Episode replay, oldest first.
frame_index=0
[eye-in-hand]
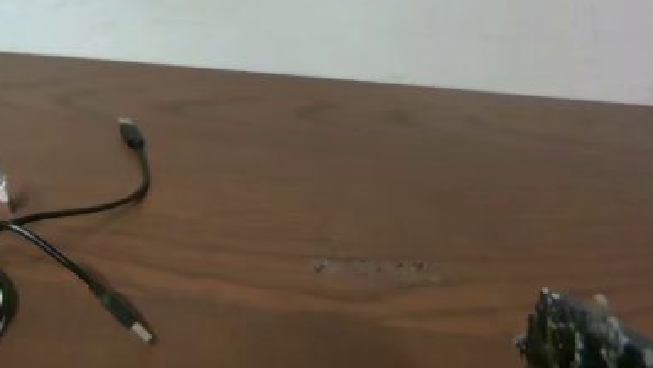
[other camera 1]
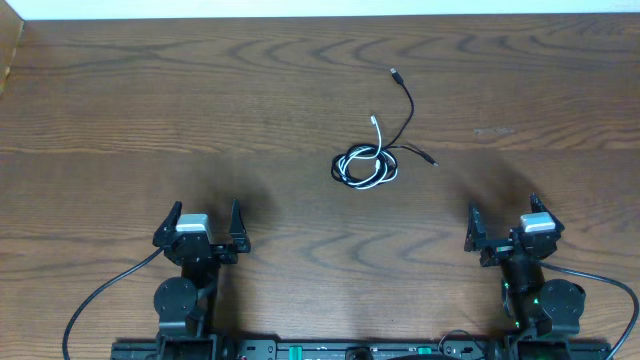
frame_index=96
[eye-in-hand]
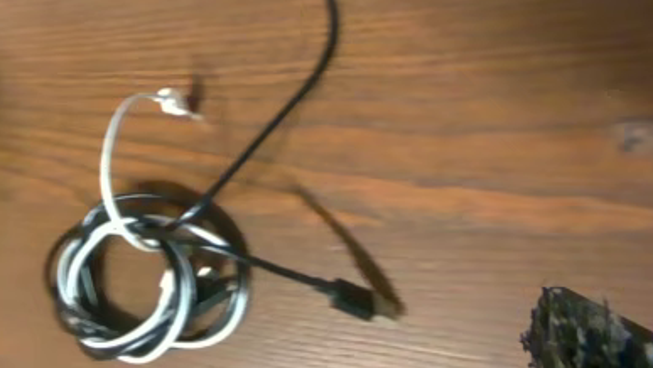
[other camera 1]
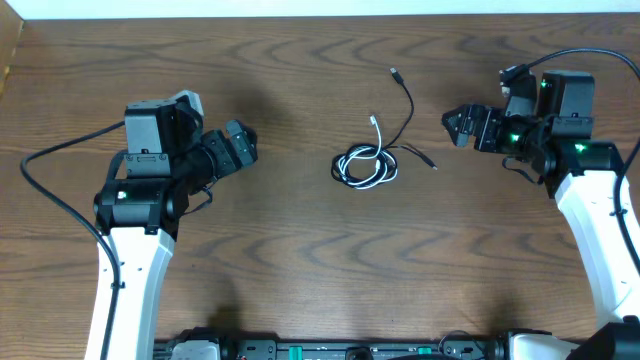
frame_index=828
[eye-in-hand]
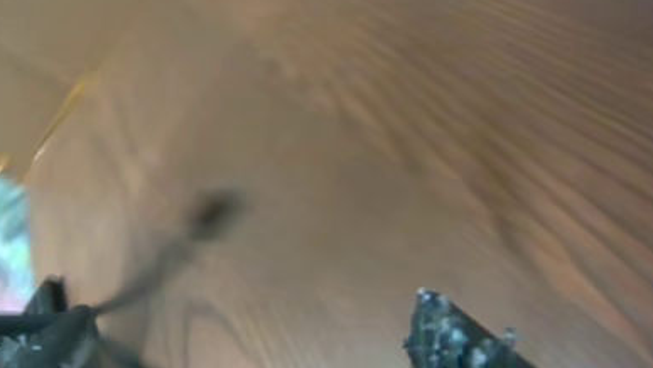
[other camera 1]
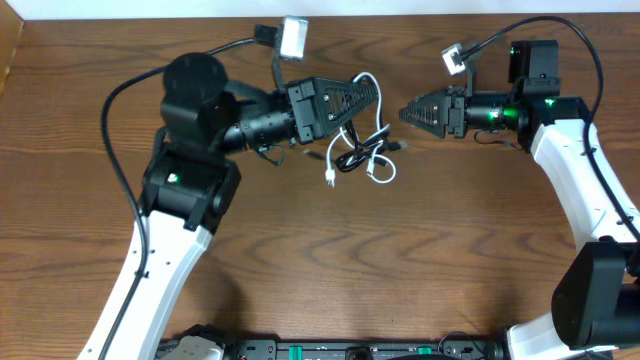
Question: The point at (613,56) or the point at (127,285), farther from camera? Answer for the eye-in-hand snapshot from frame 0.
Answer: The point at (613,56).

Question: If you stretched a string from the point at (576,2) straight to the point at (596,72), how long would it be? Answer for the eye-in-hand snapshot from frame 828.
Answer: Approximately 5 centimeters.

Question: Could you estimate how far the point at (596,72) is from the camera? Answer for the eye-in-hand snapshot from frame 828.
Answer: Approximately 33 centimeters.

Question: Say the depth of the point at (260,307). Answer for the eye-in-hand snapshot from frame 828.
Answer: Approximately 43 centimeters.

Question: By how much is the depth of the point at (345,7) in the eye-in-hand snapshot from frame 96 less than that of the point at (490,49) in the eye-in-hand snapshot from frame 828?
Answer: 8 centimeters.

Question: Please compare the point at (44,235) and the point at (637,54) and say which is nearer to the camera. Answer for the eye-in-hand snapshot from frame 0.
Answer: The point at (44,235).

